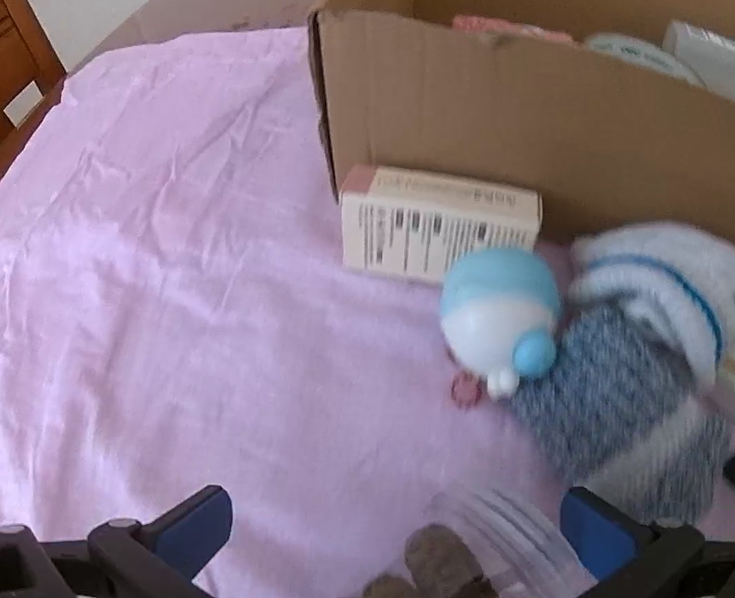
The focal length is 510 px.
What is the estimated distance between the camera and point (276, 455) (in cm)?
18.2

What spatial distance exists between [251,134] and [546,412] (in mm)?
227

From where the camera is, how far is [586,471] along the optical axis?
146mm

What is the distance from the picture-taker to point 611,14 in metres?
0.303

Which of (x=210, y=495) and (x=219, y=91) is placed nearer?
(x=210, y=495)

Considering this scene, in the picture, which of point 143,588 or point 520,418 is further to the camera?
point 520,418

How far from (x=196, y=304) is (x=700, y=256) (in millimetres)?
209

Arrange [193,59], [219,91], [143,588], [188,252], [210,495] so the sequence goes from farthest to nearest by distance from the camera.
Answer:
[193,59]
[219,91]
[188,252]
[210,495]
[143,588]

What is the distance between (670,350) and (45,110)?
0.465 metres

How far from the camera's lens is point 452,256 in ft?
0.678

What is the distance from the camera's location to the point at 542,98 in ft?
0.544

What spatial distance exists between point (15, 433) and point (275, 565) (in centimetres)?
13.7

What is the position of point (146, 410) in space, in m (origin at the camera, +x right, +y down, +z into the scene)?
(-0.092, 0.043, 0.194)

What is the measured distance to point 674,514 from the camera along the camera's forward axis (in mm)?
126

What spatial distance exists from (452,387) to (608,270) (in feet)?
0.243

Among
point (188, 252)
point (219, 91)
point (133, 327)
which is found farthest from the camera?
point (219, 91)

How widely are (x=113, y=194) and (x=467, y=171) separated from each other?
0.197 m

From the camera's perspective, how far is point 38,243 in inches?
9.94

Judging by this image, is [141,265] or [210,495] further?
[141,265]

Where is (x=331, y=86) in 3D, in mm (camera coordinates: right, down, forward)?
(-15, -84, 190)

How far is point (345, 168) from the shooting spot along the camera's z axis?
8.92 inches

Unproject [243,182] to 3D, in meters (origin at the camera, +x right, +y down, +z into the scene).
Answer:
(-0.067, -0.064, 0.266)

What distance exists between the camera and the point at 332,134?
21.2 cm
